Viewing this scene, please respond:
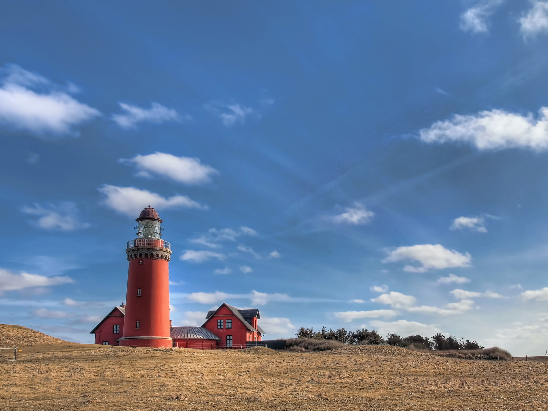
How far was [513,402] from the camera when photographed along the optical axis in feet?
60.3

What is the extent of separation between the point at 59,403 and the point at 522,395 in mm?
19916

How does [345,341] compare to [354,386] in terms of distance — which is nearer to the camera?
[354,386]

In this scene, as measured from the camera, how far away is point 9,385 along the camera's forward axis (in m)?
23.7

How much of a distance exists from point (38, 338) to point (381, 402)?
125 feet

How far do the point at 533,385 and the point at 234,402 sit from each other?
15.6m

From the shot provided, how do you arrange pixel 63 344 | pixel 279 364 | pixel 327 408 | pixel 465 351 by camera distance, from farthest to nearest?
pixel 465 351 → pixel 63 344 → pixel 279 364 → pixel 327 408

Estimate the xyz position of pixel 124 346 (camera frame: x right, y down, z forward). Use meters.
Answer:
(-13.81, 13.10, 43.04)

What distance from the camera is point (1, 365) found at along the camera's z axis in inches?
1183

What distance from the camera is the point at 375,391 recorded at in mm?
21587

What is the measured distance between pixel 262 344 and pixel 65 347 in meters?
27.9

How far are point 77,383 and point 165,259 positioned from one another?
1011 inches

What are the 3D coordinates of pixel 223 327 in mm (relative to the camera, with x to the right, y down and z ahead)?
(-6724, 16501, 62137)

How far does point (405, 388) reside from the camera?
2283 cm

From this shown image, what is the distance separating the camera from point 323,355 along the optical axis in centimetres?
4386

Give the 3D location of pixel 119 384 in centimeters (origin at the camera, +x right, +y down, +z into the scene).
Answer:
(-817, 944, 2456)

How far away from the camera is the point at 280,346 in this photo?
2512 inches

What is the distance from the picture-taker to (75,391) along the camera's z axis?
22272 mm

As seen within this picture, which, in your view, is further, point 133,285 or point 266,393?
point 133,285

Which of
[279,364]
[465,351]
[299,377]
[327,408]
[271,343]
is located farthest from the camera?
[271,343]

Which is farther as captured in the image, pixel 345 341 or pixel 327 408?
pixel 345 341

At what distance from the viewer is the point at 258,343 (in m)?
62.7

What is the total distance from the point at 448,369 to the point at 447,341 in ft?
109
